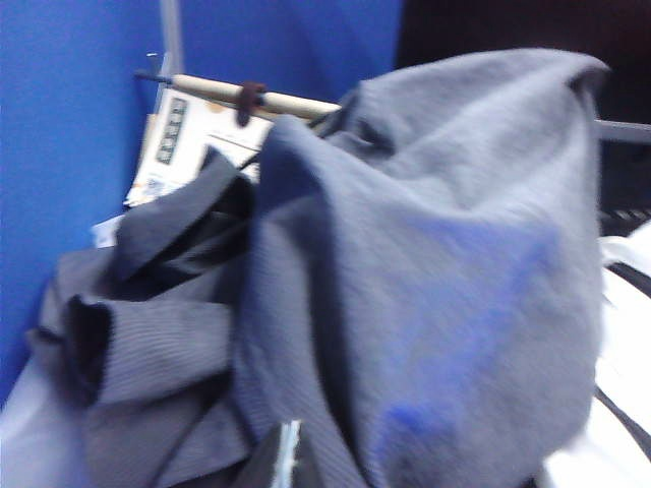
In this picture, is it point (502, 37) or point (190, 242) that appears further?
point (502, 37)

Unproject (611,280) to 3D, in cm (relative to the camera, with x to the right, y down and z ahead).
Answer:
(16.4, 2.1, 27.4)

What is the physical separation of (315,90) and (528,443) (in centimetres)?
47.1

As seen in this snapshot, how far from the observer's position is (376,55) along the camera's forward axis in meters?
0.526

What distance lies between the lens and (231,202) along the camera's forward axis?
0.819 feet

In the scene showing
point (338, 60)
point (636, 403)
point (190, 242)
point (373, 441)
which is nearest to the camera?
point (373, 441)

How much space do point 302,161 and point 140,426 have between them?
105mm

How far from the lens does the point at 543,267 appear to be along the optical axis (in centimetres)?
15.9

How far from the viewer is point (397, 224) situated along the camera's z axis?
5.72 inches

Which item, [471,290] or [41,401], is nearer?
[471,290]

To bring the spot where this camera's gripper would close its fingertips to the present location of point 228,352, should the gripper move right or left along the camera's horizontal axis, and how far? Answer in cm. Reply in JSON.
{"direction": "left", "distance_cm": 2.8}

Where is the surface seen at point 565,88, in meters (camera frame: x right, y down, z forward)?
(0.115, -0.078, 0.231)

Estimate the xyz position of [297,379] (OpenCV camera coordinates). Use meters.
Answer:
(-0.011, 0.042, 0.143)

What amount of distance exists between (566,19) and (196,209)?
354mm

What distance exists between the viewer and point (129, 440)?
15.3cm

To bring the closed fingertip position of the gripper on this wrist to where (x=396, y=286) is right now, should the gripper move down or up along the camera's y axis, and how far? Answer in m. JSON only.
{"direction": "up", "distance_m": 0.025}

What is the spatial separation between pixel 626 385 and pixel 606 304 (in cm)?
5.9

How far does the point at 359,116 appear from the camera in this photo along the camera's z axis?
0.237m

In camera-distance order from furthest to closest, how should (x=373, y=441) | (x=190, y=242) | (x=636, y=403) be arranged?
(x=190, y=242), (x=636, y=403), (x=373, y=441)

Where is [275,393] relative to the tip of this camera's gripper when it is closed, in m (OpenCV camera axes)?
(-0.009, 0.008, 0.049)

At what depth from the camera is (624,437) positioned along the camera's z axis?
0.617 ft

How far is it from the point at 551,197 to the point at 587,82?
4.59 inches

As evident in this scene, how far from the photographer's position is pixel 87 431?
5.91 inches

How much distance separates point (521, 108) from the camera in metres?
0.219

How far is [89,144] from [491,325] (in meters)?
0.318

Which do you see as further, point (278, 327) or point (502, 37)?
point (502, 37)

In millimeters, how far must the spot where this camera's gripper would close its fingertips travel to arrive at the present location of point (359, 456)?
47
